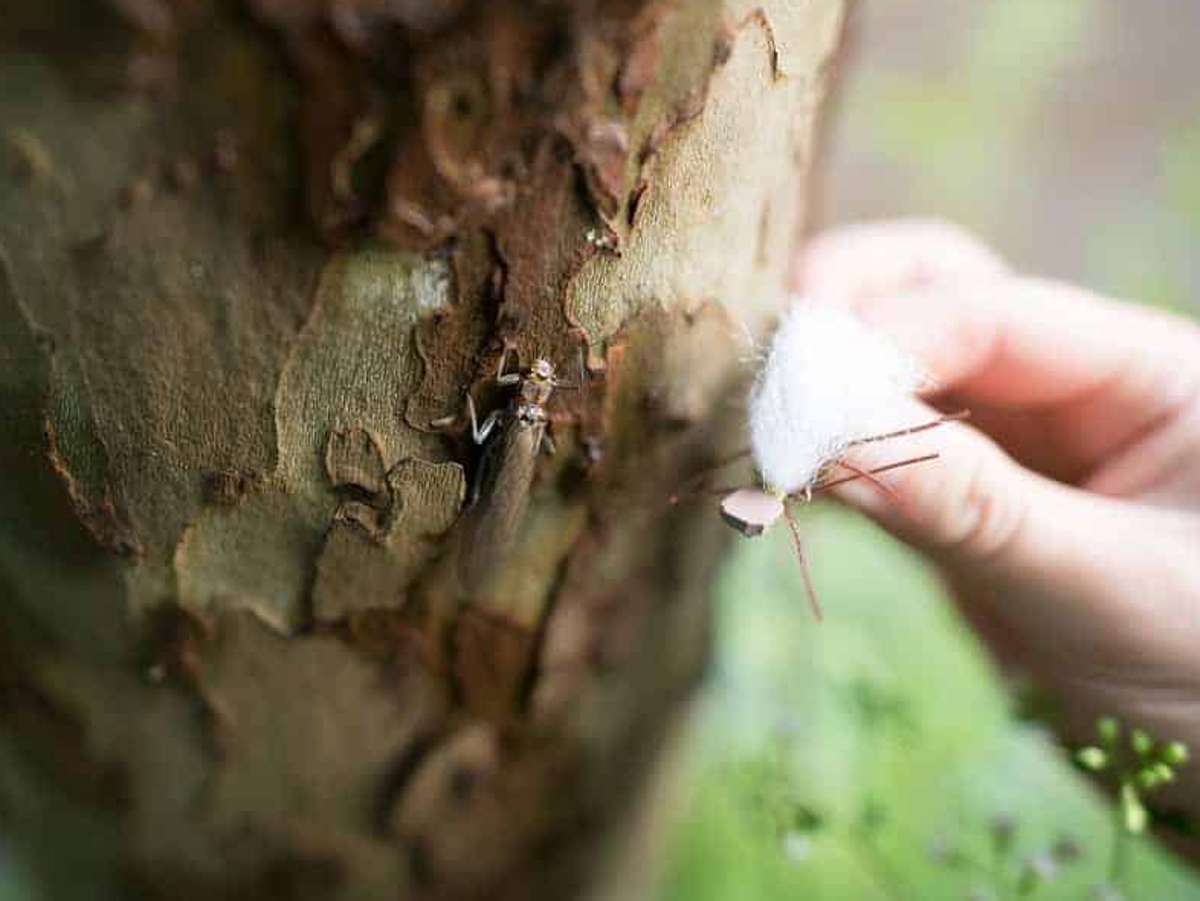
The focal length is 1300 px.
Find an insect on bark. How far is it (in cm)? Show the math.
Pixel: (503, 466)
Endpoints: (472, 591), (536, 359)
Apparent span = sqrt((536 - 472)^2 + (591 - 359)^2) = 241 px
True span ≈ 3.8 cm
Distance from the camera = focal length * true span / apparent span = 1300 * 3.8 / 241 = 20.5 cm
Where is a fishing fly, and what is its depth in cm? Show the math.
Pixel: (817, 420)
Endpoints: (759, 533), (866, 329)
Apparent span = sqrt((866 - 759)^2 + (533 - 329)^2) = 230 px
True span ≈ 4.1 cm
Distance from the camera = focal length * true span / apparent span = 1300 * 4.1 / 230 = 23.2 cm
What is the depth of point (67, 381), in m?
0.189
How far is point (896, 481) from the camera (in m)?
0.234
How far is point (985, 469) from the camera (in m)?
0.233
